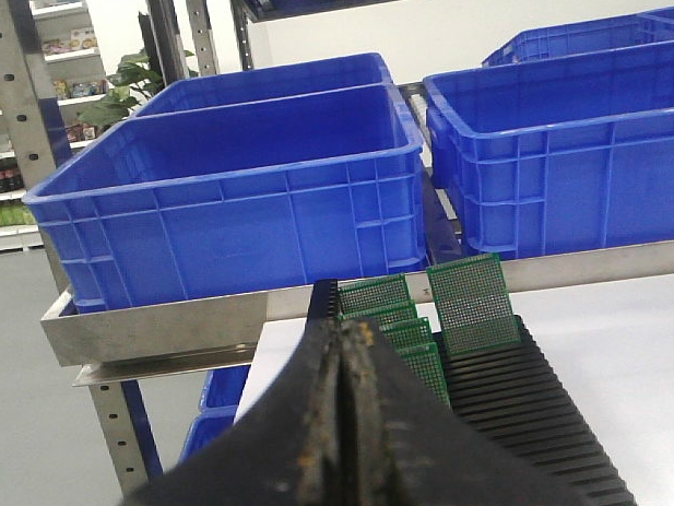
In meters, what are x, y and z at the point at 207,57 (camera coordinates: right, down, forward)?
(-0.376, -0.566, 1.537)

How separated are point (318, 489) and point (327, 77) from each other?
1.079m

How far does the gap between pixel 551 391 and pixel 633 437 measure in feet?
0.203

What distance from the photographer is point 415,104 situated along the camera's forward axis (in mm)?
1322

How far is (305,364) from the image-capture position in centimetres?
10.0

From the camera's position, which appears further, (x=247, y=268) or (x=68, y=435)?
(x=68, y=435)

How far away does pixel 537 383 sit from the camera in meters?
0.385

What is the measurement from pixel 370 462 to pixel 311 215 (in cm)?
48.9

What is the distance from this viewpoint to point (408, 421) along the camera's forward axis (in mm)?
77

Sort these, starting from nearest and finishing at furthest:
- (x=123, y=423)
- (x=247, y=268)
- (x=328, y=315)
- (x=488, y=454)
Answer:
(x=488, y=454)
(x=328, y=315)
(x=247, y=268)
(x=123, y=423)

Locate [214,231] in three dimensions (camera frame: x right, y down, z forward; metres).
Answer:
(-0.131, -0.023, 0.573)

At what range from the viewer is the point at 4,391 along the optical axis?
2112mm

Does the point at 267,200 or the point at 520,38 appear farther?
the point at 520,38

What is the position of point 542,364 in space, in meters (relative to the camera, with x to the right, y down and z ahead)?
(0.153, 0.083, 0.404)

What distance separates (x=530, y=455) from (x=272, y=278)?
1.144 feet

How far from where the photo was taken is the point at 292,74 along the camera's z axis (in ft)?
3.527

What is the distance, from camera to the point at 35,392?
2068mm

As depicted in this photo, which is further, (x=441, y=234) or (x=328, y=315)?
(x=441, y=234)

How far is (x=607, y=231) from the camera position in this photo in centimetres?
57.8

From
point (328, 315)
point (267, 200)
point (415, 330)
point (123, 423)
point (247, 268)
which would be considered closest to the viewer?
point (415, 330)

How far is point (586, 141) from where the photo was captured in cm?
52.7

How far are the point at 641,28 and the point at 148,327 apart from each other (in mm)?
1039
